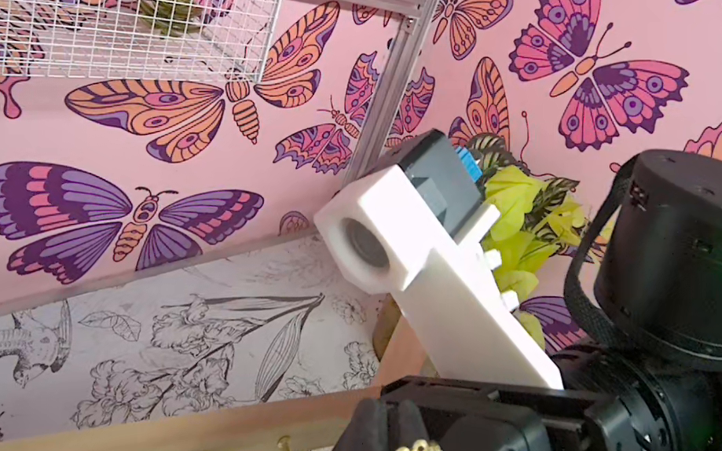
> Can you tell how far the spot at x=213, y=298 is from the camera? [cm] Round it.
Approx. 74 cm.
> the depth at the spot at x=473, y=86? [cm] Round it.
Approx. 80 cm.
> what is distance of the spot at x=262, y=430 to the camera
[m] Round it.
Approx. 0.28 m.
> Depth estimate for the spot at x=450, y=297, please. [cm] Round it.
Approx. 18 cm.
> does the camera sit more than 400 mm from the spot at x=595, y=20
Yes.
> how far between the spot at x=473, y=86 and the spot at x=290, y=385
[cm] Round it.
Approx. 48 cm.
